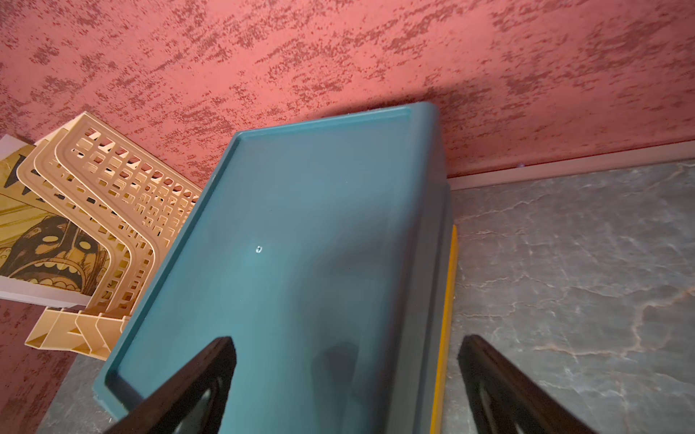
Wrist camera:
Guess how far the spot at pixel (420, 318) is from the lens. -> 13.4 cm.
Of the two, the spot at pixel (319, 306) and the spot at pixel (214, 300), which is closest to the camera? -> The nearer one is the spot at pixel (319, 306).
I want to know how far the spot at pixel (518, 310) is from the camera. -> It's about 26.3 cm away.
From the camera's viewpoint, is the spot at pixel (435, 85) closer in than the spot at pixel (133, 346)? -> no
